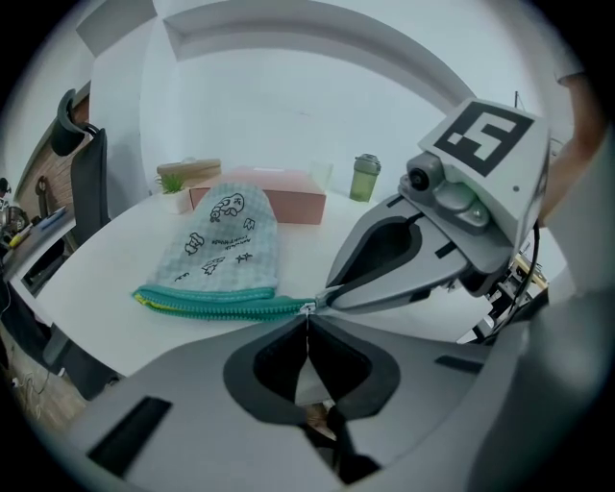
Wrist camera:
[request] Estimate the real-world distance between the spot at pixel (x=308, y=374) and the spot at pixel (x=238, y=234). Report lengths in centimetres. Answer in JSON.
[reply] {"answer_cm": 17}
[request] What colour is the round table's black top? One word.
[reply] White
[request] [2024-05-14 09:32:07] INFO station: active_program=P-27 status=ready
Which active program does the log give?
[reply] Program P-27
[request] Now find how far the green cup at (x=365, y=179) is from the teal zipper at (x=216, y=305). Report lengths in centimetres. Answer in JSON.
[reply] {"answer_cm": 48}
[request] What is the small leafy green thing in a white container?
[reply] It is a small potted plant.
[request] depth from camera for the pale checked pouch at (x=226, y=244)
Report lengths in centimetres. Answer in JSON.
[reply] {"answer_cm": 16}
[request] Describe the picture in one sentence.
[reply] Two grey robot grippers hold the end of a zipper on a pale checked pouch lying on a white table, with a pink box, a small plant and a green bottle behind it.
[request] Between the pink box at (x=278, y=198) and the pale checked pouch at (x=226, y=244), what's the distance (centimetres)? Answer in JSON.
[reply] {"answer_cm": 12}
